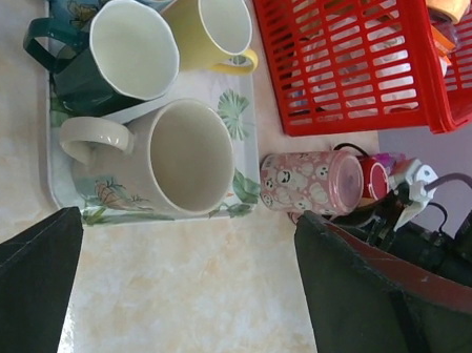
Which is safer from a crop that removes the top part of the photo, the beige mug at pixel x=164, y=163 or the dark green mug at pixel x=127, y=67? the beige mug
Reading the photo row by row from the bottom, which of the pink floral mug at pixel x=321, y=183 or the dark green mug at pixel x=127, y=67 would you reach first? the pink floral mug
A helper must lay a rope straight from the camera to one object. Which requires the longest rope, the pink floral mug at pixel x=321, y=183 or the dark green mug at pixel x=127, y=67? the pink floral mug
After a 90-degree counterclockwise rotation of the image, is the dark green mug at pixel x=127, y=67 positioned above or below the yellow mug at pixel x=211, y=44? below
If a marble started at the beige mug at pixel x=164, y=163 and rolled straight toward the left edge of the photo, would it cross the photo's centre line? no
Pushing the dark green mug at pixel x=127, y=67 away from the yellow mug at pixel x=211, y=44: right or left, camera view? left
